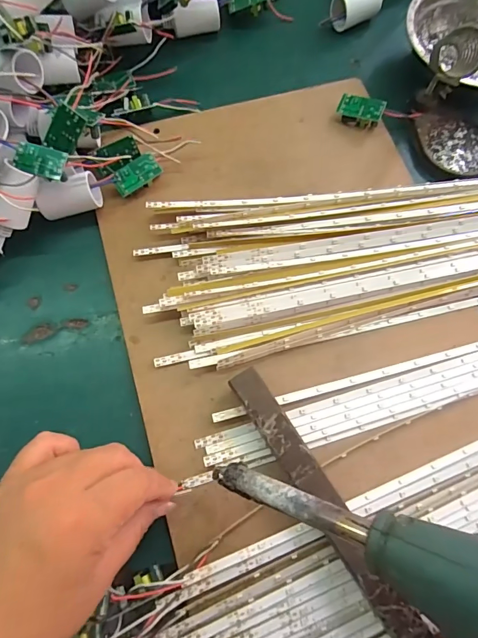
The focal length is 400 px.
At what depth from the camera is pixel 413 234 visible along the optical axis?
311 millimetres

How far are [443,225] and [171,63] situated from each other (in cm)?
28.4

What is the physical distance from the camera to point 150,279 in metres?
0.306

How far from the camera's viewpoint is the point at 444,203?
0.321 meters

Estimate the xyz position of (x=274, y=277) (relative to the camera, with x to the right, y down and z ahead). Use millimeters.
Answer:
(26, -31, 296)

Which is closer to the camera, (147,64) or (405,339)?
(405,339)

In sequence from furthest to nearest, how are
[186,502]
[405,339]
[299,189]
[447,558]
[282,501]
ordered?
[299,189]
[405,339]
[186,502]
[282,501]
[447,558]

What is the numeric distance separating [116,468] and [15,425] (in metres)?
0.103

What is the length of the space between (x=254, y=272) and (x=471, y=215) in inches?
7.02

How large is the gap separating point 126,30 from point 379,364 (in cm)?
33.7

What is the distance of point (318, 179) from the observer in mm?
338

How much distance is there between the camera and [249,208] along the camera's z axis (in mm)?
315

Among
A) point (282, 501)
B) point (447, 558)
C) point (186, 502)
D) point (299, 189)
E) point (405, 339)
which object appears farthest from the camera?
point (299, 189)

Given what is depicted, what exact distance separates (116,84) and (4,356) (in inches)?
9.74

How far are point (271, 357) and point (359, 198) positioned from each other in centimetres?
14.8

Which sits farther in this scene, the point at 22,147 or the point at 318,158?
the point at 318,158

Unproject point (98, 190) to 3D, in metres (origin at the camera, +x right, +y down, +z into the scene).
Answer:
(-0.114, -0.104, 0.325)

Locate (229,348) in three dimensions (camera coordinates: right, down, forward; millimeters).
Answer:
(-7, 21, 286)

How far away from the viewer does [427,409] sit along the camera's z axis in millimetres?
281

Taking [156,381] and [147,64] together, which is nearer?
[156,381]

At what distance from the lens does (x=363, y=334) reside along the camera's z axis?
0.981ft

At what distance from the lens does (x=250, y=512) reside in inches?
10.15

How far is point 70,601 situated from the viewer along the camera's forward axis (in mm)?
183
